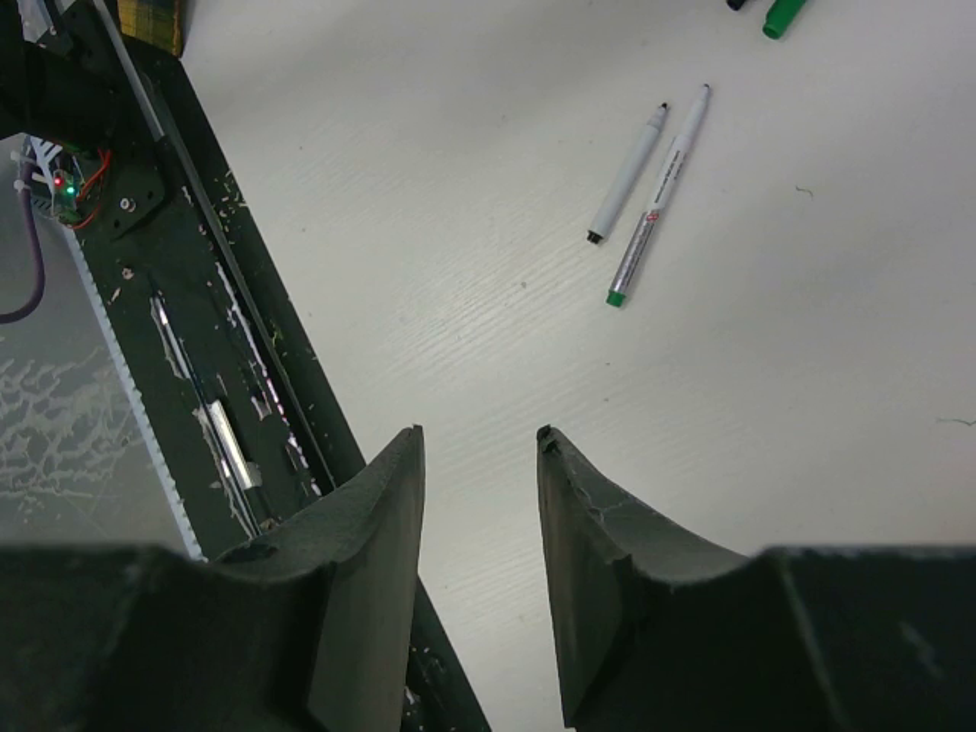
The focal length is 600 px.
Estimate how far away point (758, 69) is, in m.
0.32
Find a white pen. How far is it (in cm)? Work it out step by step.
Location: (682, 144)
Opposite edges: (613, 305), (708, 86)
Size in the image = √((708 − 613)² + (305 − 86)²) = 239 px
True size ≈ 13.0 cm
Distance from the camera = focal length × true size / size in the image = 600 × 13.0 / 239 = 32.6 cm
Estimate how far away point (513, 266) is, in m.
0.36
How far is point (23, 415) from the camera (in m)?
0.51
